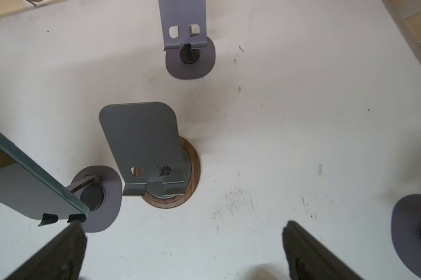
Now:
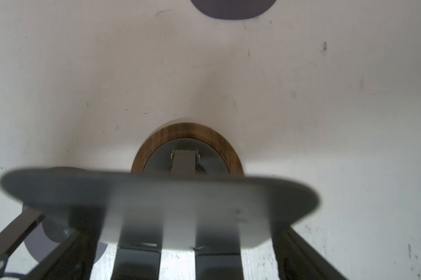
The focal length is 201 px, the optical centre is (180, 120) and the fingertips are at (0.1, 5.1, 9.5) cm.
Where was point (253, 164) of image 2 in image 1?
[205, 154]
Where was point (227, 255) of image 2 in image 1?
[176, 182]
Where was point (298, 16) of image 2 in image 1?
[224, 75]
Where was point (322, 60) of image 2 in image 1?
[239, 95]
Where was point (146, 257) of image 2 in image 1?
[139, 186]
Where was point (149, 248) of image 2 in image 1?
[138, 180]
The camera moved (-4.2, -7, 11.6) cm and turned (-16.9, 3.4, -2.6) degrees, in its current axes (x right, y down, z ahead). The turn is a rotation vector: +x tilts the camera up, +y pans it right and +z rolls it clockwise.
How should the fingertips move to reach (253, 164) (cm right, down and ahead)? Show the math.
Match in image 1: (205, 154)
Lens distortion: small
Corrected for the turn = (205, 154) rotated by (16.9, -3.4, 2.6) degrees = (193, 95)
Parallax in y = 95 - 164 = -69 px
Pixels from centre = 95 - 120 = -25 px
Depth = (focal length * move down - pixels from centre * move ahead) / parallax = (201 * (-7) - (-25) * 11.6) / (-69) = (-1407 - (-290)) / (-69) = -1117 / (-69) = 16.2 cm
Right of the camera ~ 5.9 cm
Down from the camera ~ 3.3 cm
Offset = (right, down, depth) - fingertips = (5.9, 3.3, 16.2) - (0.1, 5.1, 9.5) = (5.8, -1.8, 6.7) cm
Between the fingers? no
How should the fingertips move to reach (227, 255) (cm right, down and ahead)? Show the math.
Match in image 1: (176, 182)
Lens distortion: small
Corrected for the turn = (176, 182) rotated by (16.9, -3.4, 2.6) degrees = (163, 120)
Parallax in y = 120 - 255 = -135 px
Pixels from centre = 120 - 120 = 0 px
Depth = (focal length * move down - pixels from centre * move ahead) / parallax = (201 * (-7) - 0 * 11.6) / (-135) = (-1407 - 0) / (-135) = -1407 / (-135) = 10.4 cm
Right of the camera ~ 2.5 cm
Down from the camera ~ 6.5 cm
Offset = (right, down, depth) - fingertips = (2.5, 6.5, 10.4) - (0.1, 5.1, 9.5) = (2.4, 1.4, 0.9) cm
Between the fingers? maybe
